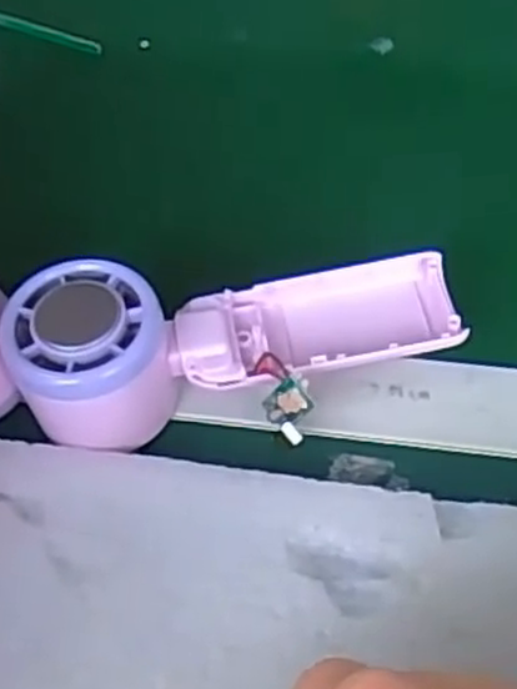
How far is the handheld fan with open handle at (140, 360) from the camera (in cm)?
34.8
